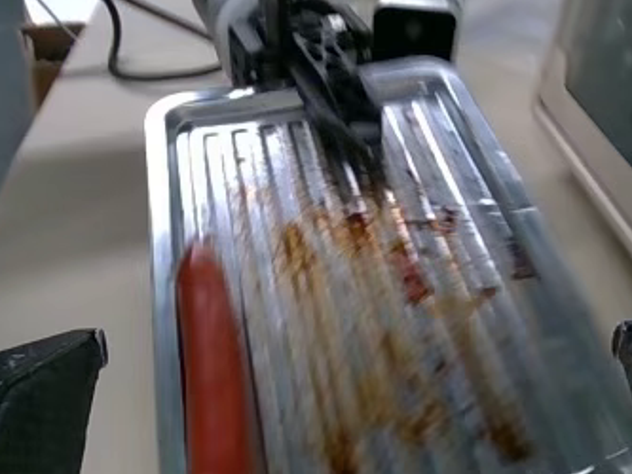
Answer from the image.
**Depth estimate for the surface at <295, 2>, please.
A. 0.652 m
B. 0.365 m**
B.

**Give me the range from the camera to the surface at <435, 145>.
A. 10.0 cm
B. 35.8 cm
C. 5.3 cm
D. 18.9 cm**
B.

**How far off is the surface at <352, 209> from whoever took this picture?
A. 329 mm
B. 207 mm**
A.

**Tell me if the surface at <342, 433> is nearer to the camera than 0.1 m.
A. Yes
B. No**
B.

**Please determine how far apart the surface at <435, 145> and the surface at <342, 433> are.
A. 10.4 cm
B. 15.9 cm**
B.

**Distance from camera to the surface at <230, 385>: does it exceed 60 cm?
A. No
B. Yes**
A.

